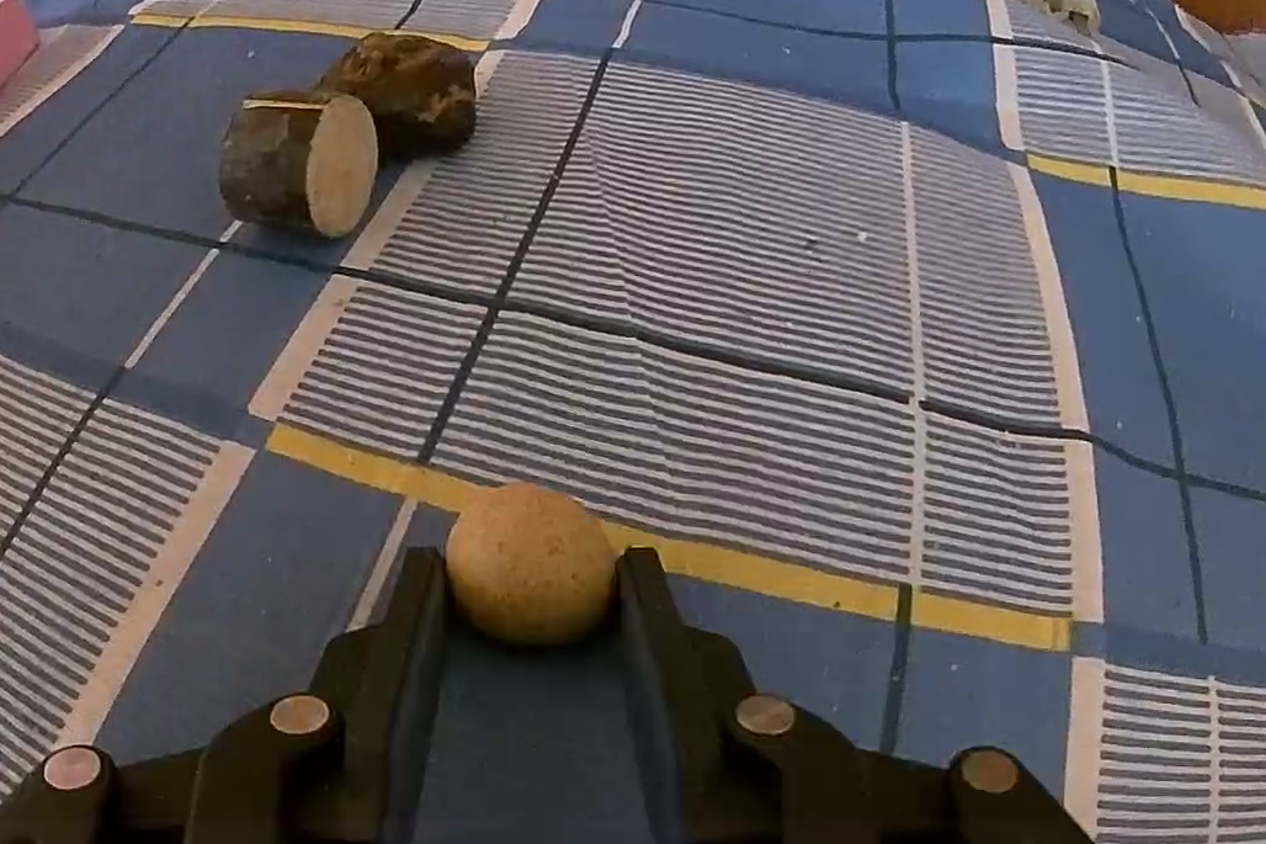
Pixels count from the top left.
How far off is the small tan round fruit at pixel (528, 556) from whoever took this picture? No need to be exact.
11cm
